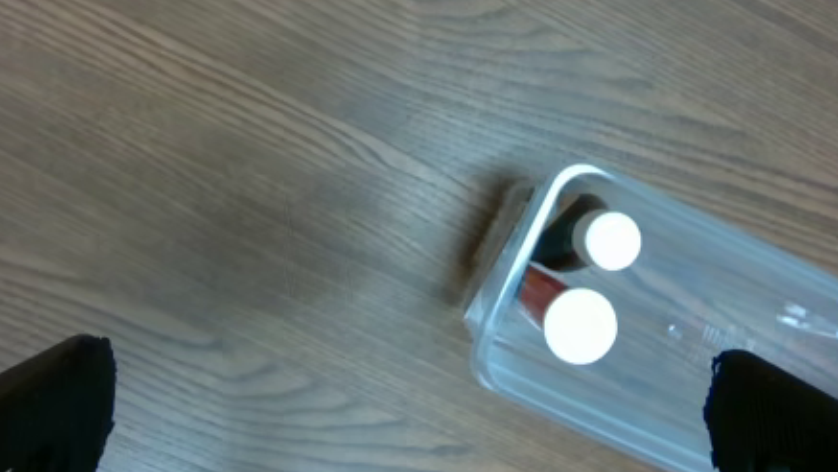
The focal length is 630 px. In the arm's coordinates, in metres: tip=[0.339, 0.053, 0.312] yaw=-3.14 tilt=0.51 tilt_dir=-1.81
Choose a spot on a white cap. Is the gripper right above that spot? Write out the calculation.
White cap: at (580, 317)
Spot straight below the gripper: (342, 221)
Offset right in the image: about 0.104 m
Offset up in the image: about -0.033 m
Image right, in the arm's axes = (cos(yaw), sin(yaw)) = (cos(-3.14), sin(-3.14)) = (-1.000, -0.002)
Image up, in the arm's axes = (-sin(yaw), cos(yaw)) = (0.002, -1.000)
Move = offset right * image right + offset up * image up = 0.104 * (-1.000, -0.002) + (-0.033) * (0.002, -1.000) = (-0.104, 0.033) m
Goal = tip + move = (0.339, 0.053) + (-0.104, 0.033) = (0.235, 0.086) m
Distance to move = sqrt((-0.104)^2 + 0.033^2) = 0.109 m
Lined up (within 0.02 m)? 0.109 >= 0.02, so no
